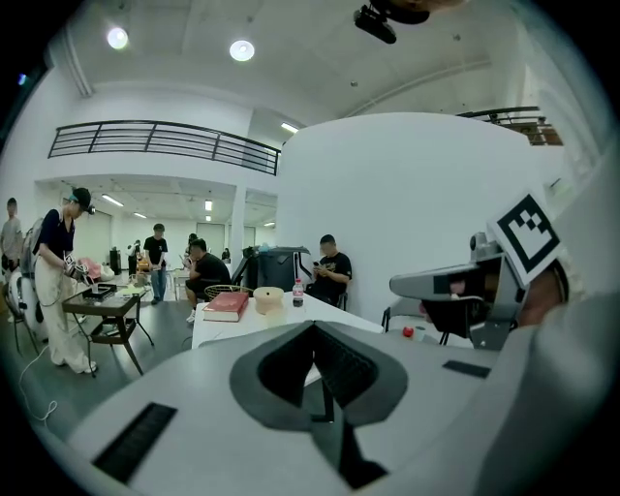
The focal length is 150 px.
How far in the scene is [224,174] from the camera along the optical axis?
2.606 metres

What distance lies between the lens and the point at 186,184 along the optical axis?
2598 millimetres

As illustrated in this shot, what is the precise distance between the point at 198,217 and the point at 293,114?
17.272 feet

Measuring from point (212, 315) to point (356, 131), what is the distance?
2.414 meters

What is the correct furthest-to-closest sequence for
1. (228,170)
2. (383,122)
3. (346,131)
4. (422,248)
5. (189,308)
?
(228,170)
(189,308)
(346,131)
(383,122)
(422,248)

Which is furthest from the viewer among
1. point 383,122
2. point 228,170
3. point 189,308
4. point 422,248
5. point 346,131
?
point 228,170

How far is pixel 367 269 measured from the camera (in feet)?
5.002

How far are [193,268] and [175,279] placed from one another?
1251mm

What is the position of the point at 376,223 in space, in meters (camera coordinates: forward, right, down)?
(1.457, 0.703, -0.265)

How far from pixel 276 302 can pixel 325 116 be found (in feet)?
19.963

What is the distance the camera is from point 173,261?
4842mm

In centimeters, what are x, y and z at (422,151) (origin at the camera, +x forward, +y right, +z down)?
(103.8, 108.1, -92.9)

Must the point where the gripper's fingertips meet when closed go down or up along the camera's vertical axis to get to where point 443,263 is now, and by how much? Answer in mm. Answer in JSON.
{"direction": "down", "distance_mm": 70}

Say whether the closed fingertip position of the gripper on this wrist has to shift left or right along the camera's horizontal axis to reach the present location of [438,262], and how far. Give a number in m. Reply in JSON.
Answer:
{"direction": "right", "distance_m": 1.074}

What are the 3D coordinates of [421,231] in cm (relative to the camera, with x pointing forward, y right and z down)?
(111.1, 99.6, -15.4)

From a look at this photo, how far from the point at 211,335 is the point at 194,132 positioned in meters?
4.026

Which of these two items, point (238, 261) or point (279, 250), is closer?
point (279, 250)

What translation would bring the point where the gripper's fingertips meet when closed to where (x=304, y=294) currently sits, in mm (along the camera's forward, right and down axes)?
(892, -46, 278)

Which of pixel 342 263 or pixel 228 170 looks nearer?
pixel 342 263

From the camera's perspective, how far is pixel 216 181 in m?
2.515

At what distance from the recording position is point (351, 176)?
67.25 inches

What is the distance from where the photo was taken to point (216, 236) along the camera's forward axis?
6.012 m

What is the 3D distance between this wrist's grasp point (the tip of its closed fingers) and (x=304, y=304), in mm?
782

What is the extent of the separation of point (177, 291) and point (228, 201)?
2.930 metres

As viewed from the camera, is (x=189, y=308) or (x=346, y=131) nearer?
(x=346, y=131)

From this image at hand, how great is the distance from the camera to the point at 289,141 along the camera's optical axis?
9.935ft

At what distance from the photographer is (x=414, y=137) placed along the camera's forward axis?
107.5cm
